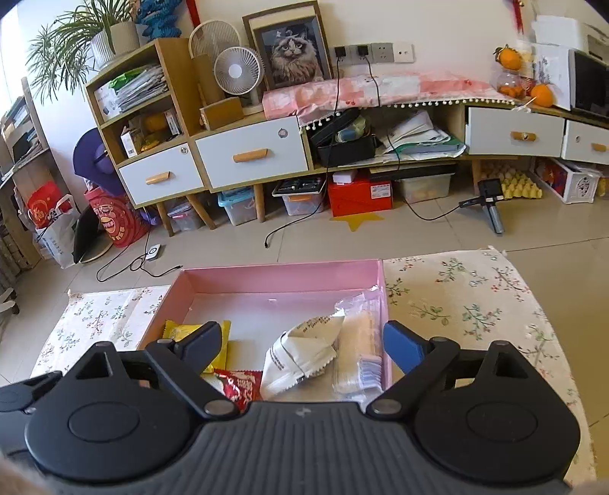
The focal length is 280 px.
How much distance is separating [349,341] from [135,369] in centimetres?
20.0

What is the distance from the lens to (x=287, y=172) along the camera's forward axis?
937mm

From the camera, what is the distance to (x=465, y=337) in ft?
0.794

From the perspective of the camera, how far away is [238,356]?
0.935 ft

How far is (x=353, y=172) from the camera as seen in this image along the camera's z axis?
94.7 centimetres

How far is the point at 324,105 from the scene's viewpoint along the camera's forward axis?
2.549ft

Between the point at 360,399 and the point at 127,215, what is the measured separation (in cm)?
136.1

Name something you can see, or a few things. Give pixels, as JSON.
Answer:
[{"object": "clear-wrapped pack", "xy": [360, 350]}]

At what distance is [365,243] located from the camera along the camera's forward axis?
89.3 centimetres

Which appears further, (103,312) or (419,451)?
(103,312)

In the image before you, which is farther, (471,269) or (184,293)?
(184,293)

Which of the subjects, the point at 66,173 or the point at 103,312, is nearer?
the point at 103,312

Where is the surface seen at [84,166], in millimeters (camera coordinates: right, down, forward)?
(-953, -404, 919)

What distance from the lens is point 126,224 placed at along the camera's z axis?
119.0 centimetres

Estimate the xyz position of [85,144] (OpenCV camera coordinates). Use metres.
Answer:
(-0.956, -0.505, 0.901)

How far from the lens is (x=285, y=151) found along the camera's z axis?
887 millimetres

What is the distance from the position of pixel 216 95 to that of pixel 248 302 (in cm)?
87.6

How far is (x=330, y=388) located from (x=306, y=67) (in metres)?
1.077
